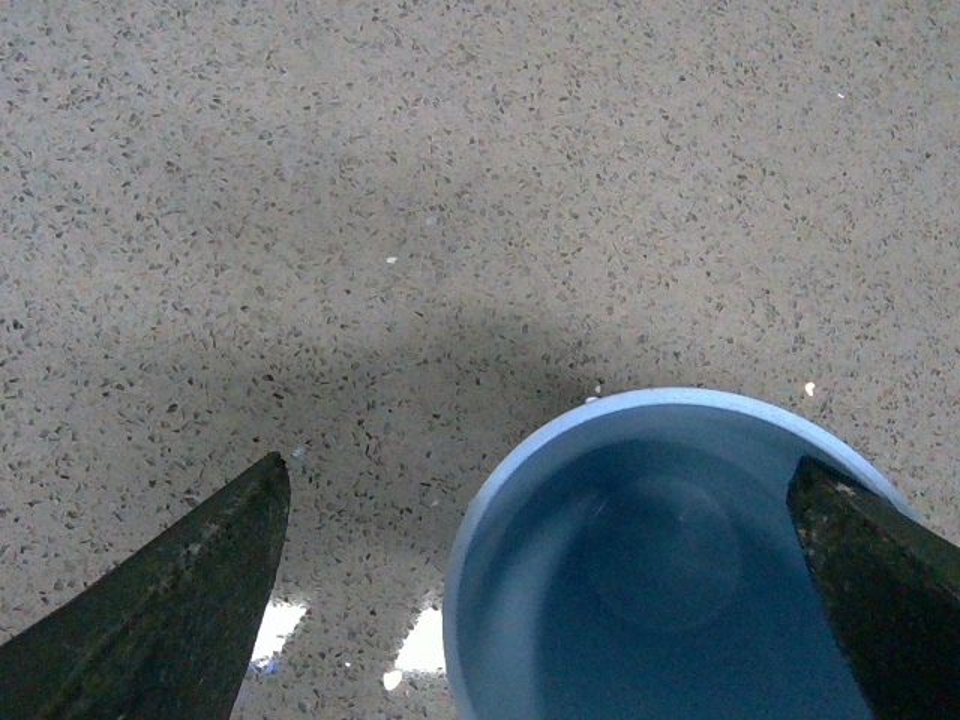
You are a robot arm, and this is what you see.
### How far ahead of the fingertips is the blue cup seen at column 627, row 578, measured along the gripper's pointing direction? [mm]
44 millimeters.

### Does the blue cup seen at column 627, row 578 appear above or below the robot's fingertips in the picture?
Below.

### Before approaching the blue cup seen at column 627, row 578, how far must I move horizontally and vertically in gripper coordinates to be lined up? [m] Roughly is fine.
Right 0.03 meters, down 0.08 meters.

